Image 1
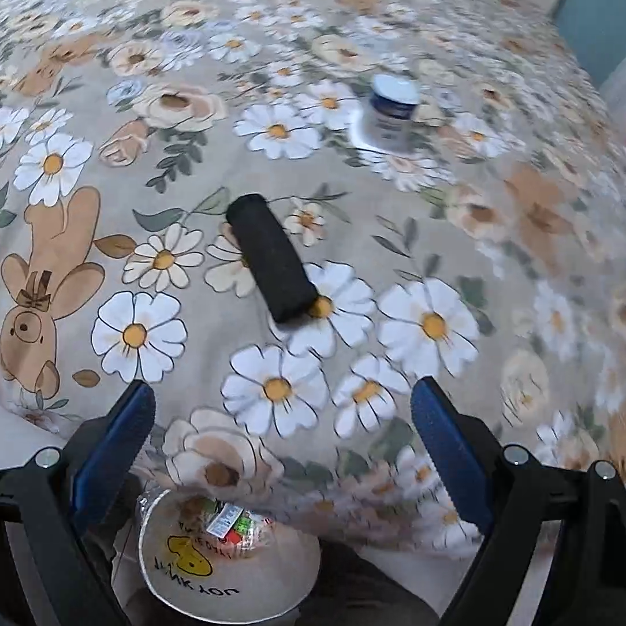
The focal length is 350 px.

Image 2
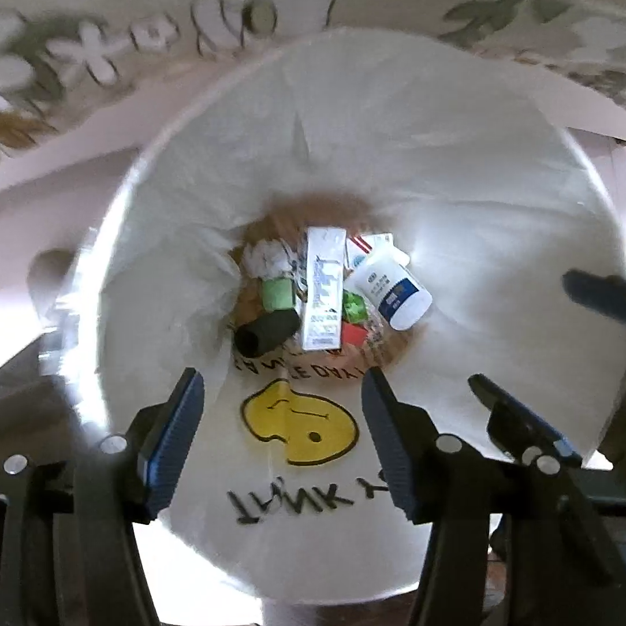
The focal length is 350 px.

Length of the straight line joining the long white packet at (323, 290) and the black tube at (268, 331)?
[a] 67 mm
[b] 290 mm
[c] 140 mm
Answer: a
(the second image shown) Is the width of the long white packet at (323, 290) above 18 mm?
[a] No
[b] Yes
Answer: b
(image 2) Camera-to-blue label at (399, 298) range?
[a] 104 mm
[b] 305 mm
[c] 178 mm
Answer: b
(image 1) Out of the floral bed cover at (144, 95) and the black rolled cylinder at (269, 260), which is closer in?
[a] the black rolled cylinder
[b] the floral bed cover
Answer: a
